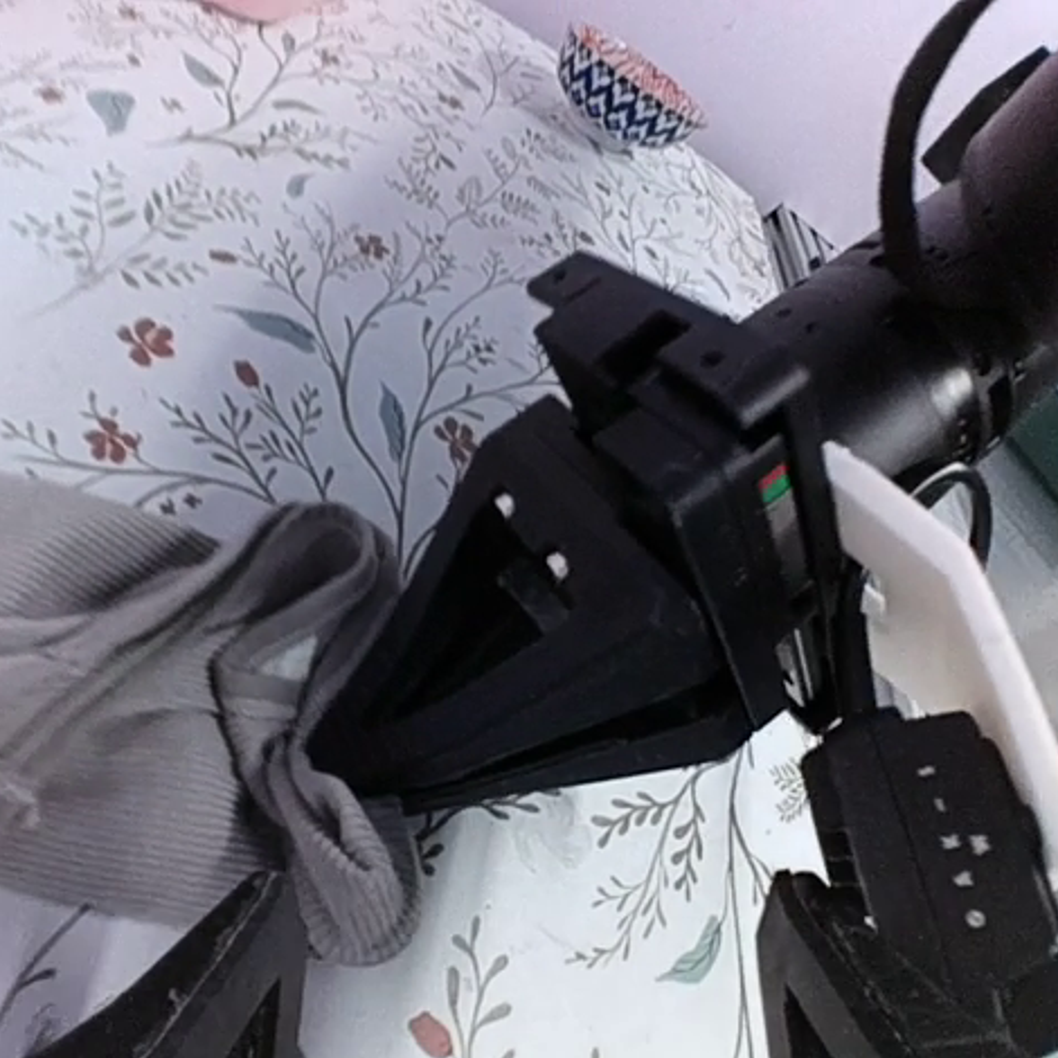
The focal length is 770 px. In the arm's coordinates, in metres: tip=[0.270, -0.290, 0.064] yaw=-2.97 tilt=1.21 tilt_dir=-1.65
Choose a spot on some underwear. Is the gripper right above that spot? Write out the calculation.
Underwear: pixel (32, 719)
Going straight down, the gripper lands at: (384, 953)
Gap right in the image ≈ -0.073 m
Gap up in the image ≈ 0.028 m
Image right, in the arm's axes = (cos(yaw), sin(yaw)) = (cos(-2.97), sin(-2.97)) = (-0.985, -0.171)
Image up, in the arm's axes = (-sin(yaw), cos(yaw)) = (0.171, -0.985)
Move = gap right × image right + gap up × image up = -0.073 × (-0.985, -0.171) + 0.028 × (0.171, -0.985) = (0.077, -0.015) m
Target = tip + move = (0.270, -0.290) + (0.077, -0.015) = (0.347, -0.305) m
Length of the move = √(0.077² + (-0.015)²) = 0.078 m
Lined up (within 0.02 m)? 0.078 ≥ 0.02, so no
